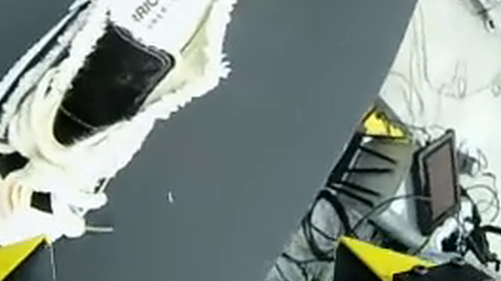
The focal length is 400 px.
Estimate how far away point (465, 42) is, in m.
1.534
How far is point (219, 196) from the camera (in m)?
0.317
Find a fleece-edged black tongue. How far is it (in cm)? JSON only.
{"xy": [122, 73], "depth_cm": 19.7}
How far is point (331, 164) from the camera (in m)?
0.352
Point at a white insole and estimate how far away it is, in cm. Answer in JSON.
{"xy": [164, 2], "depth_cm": 27.2}
